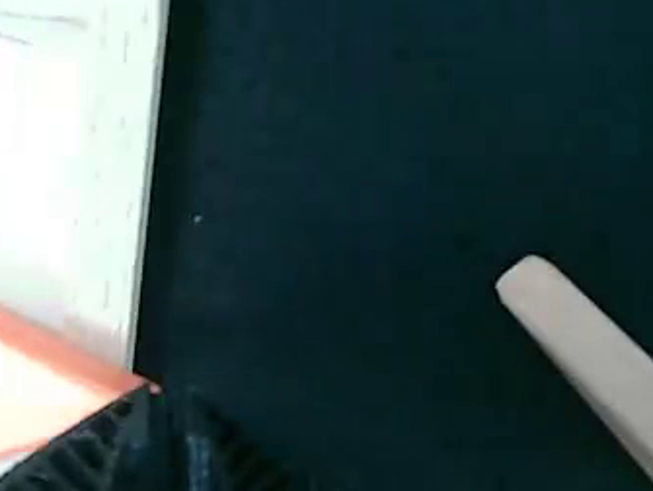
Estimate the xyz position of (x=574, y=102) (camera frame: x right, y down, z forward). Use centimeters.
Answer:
(3.6, -2.1, 13.7)

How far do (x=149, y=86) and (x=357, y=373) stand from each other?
0.182 ft

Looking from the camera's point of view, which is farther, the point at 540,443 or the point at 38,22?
the point at 540,443

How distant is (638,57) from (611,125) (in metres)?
0.010

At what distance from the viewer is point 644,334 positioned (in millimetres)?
146

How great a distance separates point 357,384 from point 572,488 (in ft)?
0.132

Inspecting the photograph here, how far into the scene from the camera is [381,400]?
0.475 ft

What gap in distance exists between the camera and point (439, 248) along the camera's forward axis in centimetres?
14.0

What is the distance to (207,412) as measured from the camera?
4.85 inches

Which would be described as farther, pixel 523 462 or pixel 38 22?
pixel 523 462

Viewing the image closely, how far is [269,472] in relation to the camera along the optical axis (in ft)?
0.365

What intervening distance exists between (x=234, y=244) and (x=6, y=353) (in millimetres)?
38

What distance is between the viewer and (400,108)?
0.135 meters

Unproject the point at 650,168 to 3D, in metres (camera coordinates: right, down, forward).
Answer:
(0.048, -0.011, 0.141)

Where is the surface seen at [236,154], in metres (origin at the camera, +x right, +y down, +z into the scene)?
(-0.014, -0.014, 0.134)

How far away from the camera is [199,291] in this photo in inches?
5.43

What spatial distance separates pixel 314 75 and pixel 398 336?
43 mm

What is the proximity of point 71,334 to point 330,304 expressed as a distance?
0.042 m

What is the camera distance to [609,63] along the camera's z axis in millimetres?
137

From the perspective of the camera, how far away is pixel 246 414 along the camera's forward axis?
14.3cm
